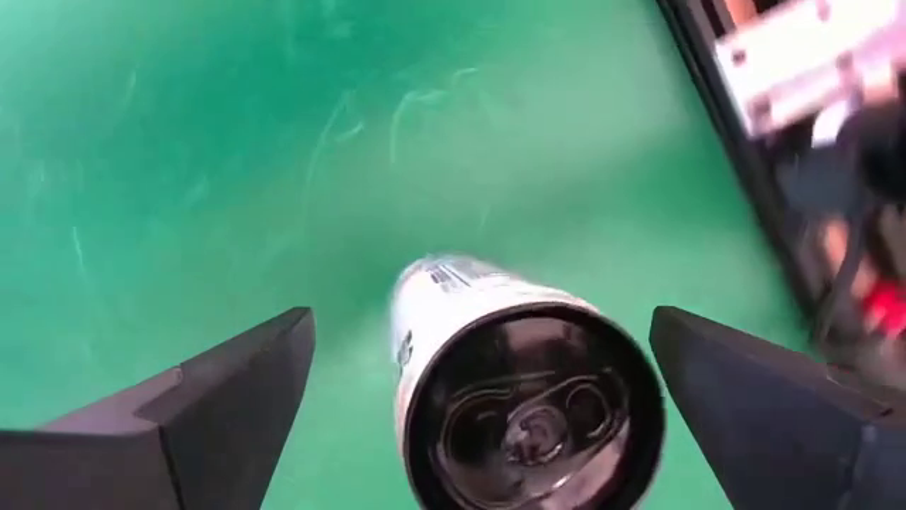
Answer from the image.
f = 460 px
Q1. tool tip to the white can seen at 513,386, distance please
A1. It measures 1.2 centimeters.

